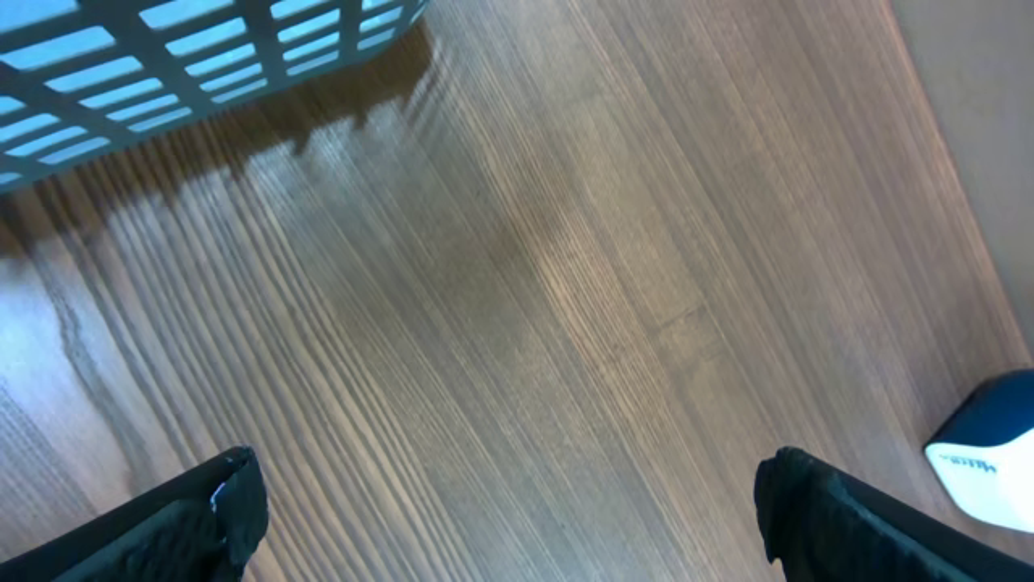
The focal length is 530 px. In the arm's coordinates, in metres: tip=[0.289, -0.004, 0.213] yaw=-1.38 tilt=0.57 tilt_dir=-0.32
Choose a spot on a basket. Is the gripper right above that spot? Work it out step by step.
Basket: at (117, 71)
Where the gripper would land: (398, 360)
Error right in the picture ≈ -0.106 m
Error up in the picture ≈ 0.109 m
Picture right, in the arm's axes = (cos(yaw), sin(yaw)) = (cos(-1.38), sin(-1.38)) = (0.190, -0.982)
Picture up, in the arm's axes = (-sin(yaw), cos(yaw)) = (0.982, 0.190)
Move = error right · picture right + error up · picture up = -0.106 · (0.190, -0.982) + 0.109 · (0.982, 0.190) = (0.087, 0.125) m
New position = tip + move = (0.289, -0.004) + (0.087, 0.125) = (0.376, 0.121) m
Length of the move = √(0.087² + 0.125²) = 0.152 m
Lined up (within 0.02 m)? 0.152 ≥ 0.02, so no
